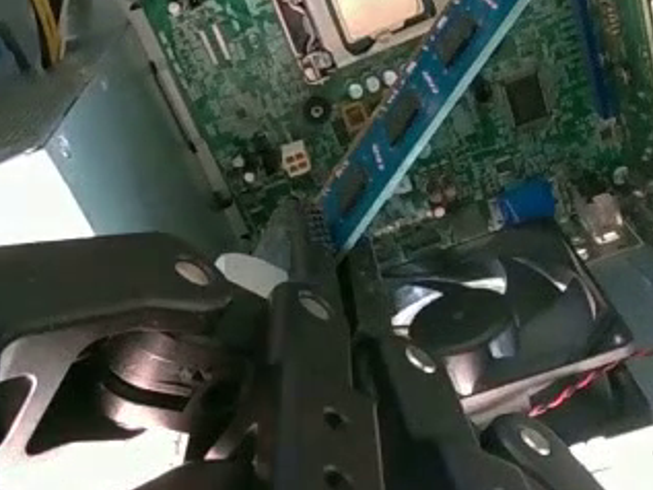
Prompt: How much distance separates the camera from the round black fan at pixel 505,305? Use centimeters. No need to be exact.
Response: about 29 centimeters

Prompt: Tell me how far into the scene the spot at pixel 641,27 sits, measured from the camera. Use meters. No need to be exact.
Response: about 0.28 meters

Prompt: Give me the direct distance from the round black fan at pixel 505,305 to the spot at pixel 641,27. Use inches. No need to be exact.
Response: about 4 inches

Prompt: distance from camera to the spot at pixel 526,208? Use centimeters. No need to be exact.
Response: about 37 centimeters

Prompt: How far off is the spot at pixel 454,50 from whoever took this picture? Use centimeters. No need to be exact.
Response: about 16 centimeters

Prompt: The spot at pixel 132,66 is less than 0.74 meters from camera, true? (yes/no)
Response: yes

